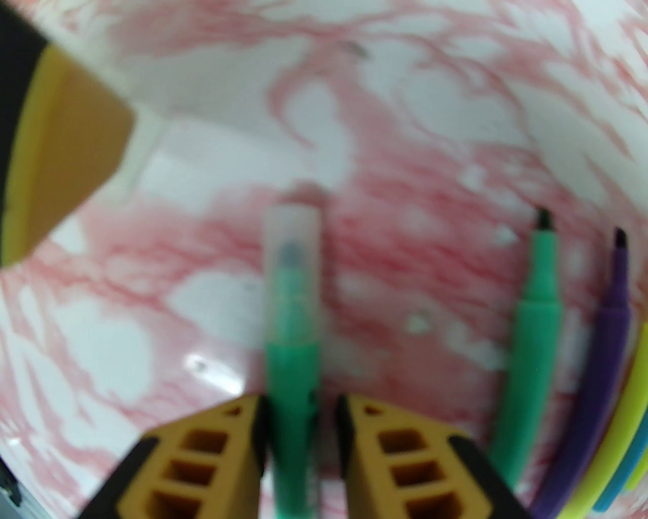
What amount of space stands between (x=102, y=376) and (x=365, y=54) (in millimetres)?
154

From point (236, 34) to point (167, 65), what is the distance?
30 millimetres

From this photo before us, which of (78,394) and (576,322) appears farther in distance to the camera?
(78,394)

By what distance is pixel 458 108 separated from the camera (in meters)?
0.09

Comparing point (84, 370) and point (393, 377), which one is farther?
point (84, 370)

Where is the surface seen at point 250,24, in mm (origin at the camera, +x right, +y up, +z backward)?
(-19, 81, -104)

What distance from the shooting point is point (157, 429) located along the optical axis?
0.06 m

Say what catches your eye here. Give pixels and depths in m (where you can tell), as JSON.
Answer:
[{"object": "green pen", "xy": [291, 365], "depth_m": 0.085}, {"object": "clear cap", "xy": [293, 254]}, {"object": "table", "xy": [455, 101], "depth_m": 0.090}]

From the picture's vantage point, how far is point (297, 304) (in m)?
0.09

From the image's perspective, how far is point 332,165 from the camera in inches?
3.79

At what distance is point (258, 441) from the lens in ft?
0.25

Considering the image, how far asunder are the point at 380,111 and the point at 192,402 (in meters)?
0.11

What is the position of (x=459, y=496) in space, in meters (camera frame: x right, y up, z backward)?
(0.028, -0.045, -0.041)

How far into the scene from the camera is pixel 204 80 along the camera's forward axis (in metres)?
0.11

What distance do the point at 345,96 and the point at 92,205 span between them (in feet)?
0.33

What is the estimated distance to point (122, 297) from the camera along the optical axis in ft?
0.36

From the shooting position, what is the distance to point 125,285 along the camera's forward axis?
108 millimetres
